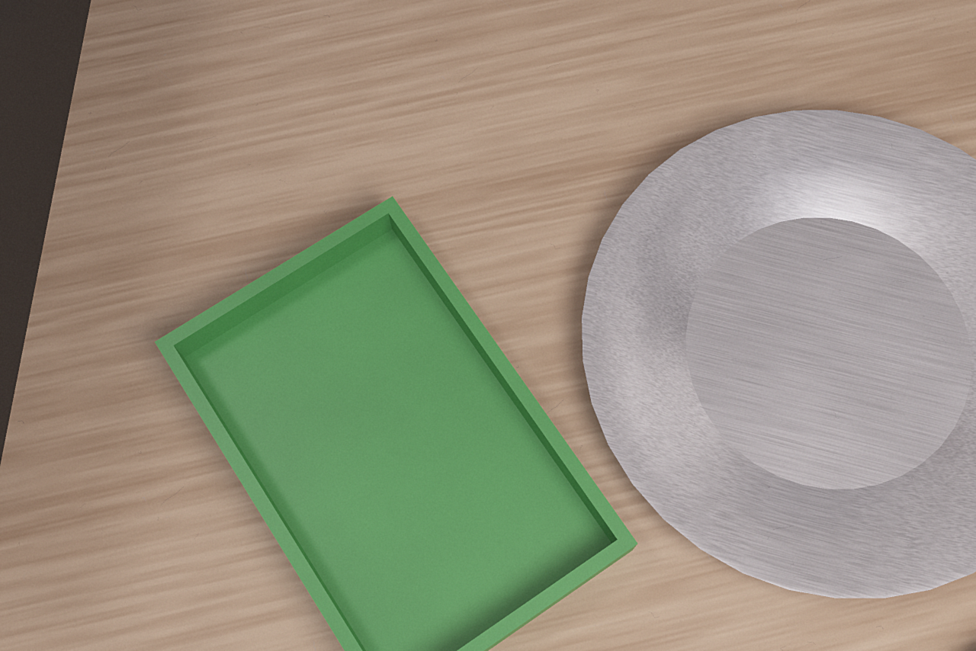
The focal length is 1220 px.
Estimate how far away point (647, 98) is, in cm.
55.3
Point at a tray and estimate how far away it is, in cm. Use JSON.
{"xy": [393, 445], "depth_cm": 50.3}
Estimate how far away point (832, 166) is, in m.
0.530
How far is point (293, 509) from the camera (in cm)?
49.5
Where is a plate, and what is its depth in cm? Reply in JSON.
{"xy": [798, 351], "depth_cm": 51.2}
